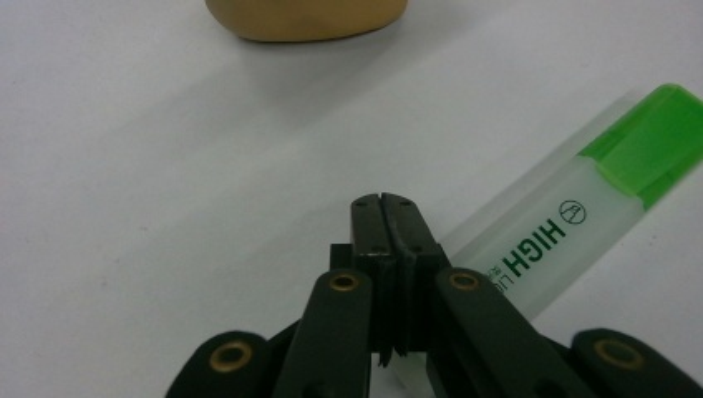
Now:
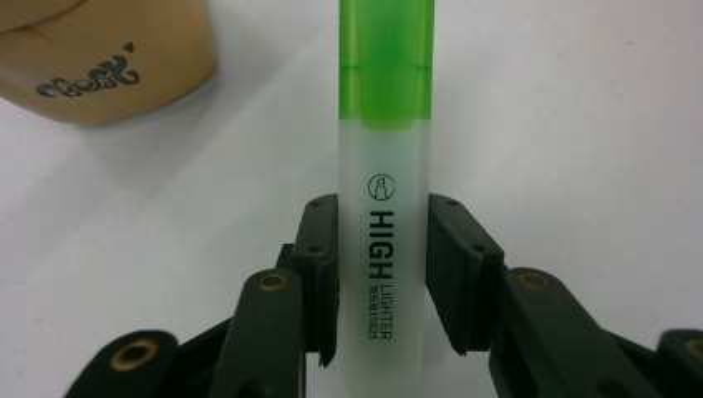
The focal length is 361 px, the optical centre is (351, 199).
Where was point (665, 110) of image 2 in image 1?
out of view
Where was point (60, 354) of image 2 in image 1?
[156, 273]
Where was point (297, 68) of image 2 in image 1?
[487, 33]
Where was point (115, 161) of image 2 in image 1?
[269, 84]
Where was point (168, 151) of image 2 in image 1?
[330, 85]
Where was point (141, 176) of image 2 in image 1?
[295, 104]
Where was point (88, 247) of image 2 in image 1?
[218, 164]
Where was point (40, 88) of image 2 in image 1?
out of view
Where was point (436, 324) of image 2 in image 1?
hidden
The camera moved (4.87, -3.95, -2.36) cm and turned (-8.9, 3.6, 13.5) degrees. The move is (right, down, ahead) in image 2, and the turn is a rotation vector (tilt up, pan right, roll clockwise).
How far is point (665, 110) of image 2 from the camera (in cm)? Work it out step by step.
Match in image 1: out of view, so can't triangulate
Depth by eye ≈ 13.9 cm
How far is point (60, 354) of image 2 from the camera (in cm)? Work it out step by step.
Match in image 1: (156, 273)
Lens distortion: small
Without the rotation = (156, 273) rotated by (8.9, -3.6, -13.5) degrees = (149, 264)
Parallax in y = 264 − 354 = -90 px
Pixels from centre = 264 − 199 = 65 px
Depth = (focal length × move down − pixels from centre × move ahead) ÷ parallax = (361 × (-3.95) − 65 × (-2.36)) ÷ (-90) = (-1425.95 − (-153.4)) ÷ (-90) = -1272.55 ÷ (-90) = 14.1 cm
